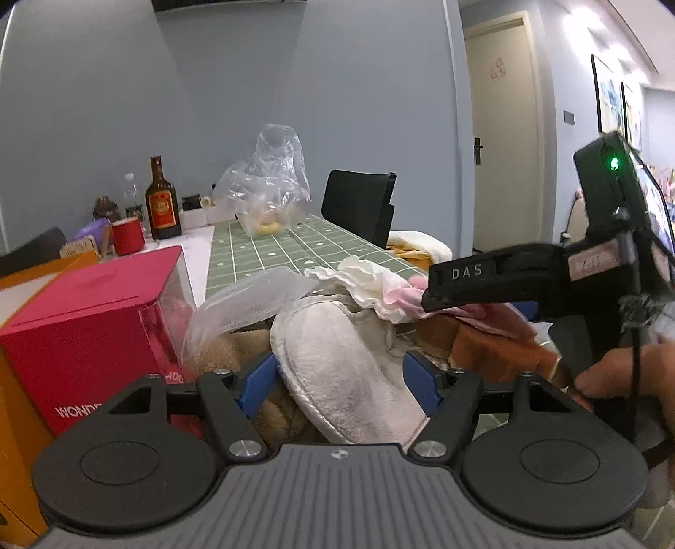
green checked tablecloth visible: Yes.
the red cup at pixel (x=126, y=236) depth (from camera) (mm): 683
can see the black chair: Yes.
the brown bottle at pixel (x=161, y=202) depth from viewpoint (mm): 789
the surface at (x=538, y=207) camera range (mm): 2034
